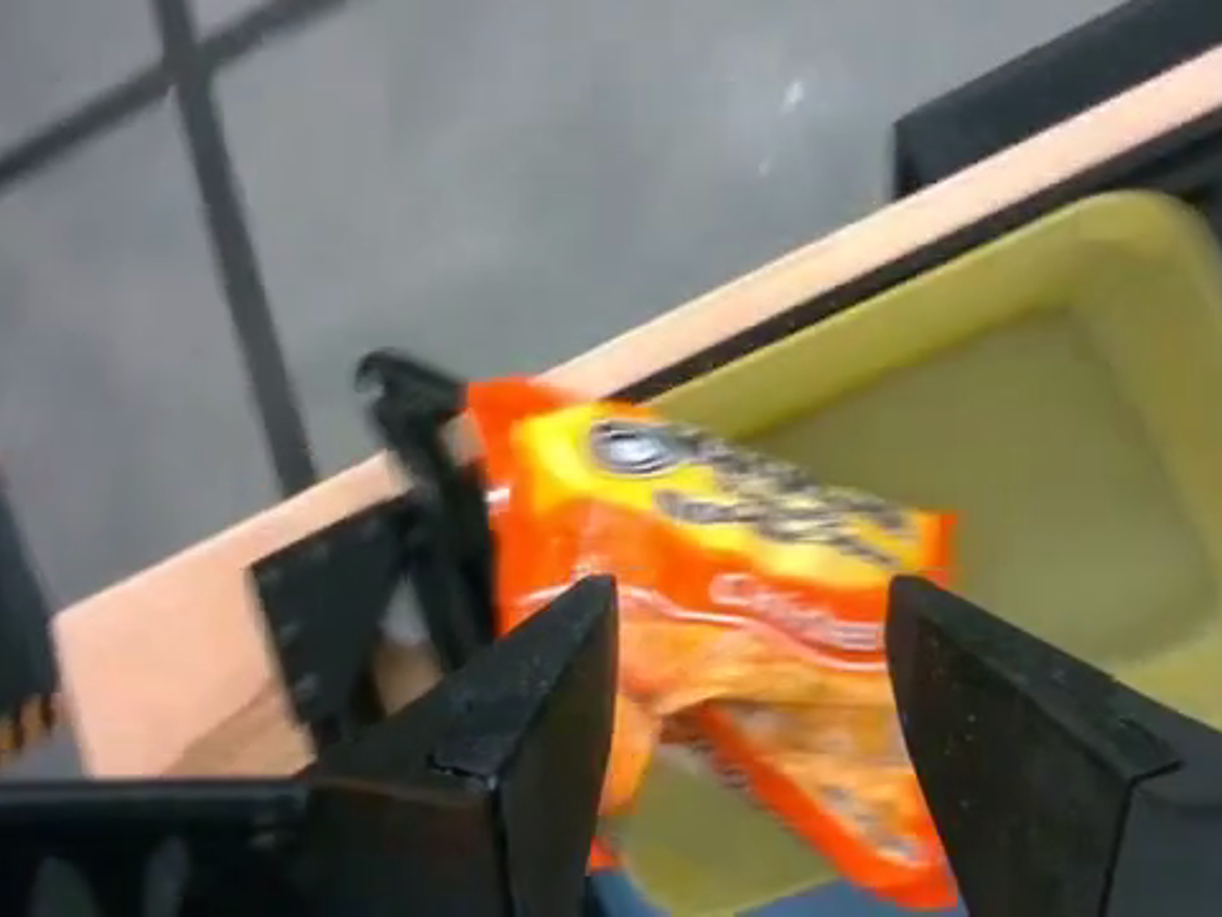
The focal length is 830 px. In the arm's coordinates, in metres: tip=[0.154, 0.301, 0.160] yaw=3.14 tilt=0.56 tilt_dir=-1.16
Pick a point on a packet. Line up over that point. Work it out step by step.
Packet: pixel (754, 556)
Going straight down, the gripper lands at: (811, 606)
Error right in the picture ~ -0.012 m
Error up in the picture ~ 0.011 m
Picture right, in the arm's axes = (cos(yaw), sin(yaw)) = (cos(3.14), sin(3.14)) = (-1.000, 0.002)
Picture up, in the arm's axes = (-sin(yaw), cos(yaw)) = (-0.002, -1.000)
Move = error right * picture right + error up * picture up = -0.012 * (-1.000, 0.002) + 0.011 * (-0.002, -1.000) = (0.012, -0.011) m
New position = tip + move = (0.154, 0.301) + (0.012, -0.011) = (0.166, 0.290) m
Distance to move = sqrt(0.012**2 + (-0.011)**2) = 0.016 m
Already lined up (within 0.02 m)? 0.016 < 0.02, so yes
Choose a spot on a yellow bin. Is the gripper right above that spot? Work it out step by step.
Yellow bin: pixel (1047, 393)
Going straight down, the gripper lands at: (811, 606)
Error right in the picture ~ 0.067 m
Error up in the picture ~ 0.065 m
Picture right, in the arm's axes = (cos(yaw), sin(yaw)) = (cos(3.14), sin(3.14)) = (-1.000, 0.002)
Picture up, in the arm's axes = (-sin(yaw), cos(yaw)) = (-0.002, -1.000)
Move = error right * picture right + error up * picture up = 0.067 * (-1.000, 0.002) + 0.065 * (-0.002, -1.000) = (-0.067, -0.065) m
New position = tip + move = (0.154, 0.301) + (-0.067, -0.065) = (0.087, 0.236) m
Distance to move = sqrt((-0.067)**2 + (-0.065)**2) = 0.093 m
Lined up (within 0.02 m)? 0.093 >= 0.02, so no
